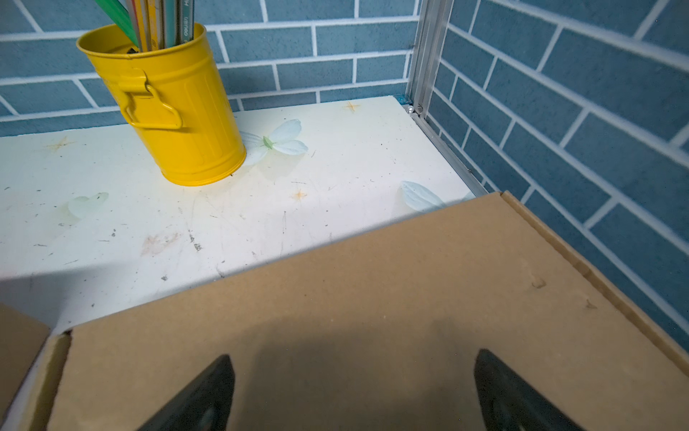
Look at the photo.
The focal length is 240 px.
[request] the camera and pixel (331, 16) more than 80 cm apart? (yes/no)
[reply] no
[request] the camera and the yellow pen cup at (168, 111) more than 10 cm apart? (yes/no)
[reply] yes
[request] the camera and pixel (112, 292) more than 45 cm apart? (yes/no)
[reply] no
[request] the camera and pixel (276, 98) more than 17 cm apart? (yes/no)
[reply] yes
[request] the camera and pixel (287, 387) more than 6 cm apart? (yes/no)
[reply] yes
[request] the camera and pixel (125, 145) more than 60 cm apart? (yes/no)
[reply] no
